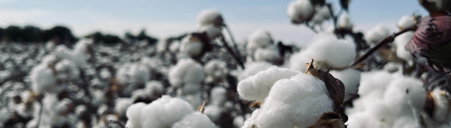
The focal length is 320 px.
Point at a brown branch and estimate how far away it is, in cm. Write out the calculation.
Pixel: (382, 43)
Opposite edges: (349, 64), (414, 24)
Apparent size = sqrt((414 - 349)^2 + (64 - 24)^2) = 76 px
Real size: about 5.5 cm
Depth = focal length * real size / apparent size = 320 * 5.5 / 76 = 23.2 cm
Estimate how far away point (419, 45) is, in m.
0.208
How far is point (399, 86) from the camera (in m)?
0.246
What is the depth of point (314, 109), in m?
0.155
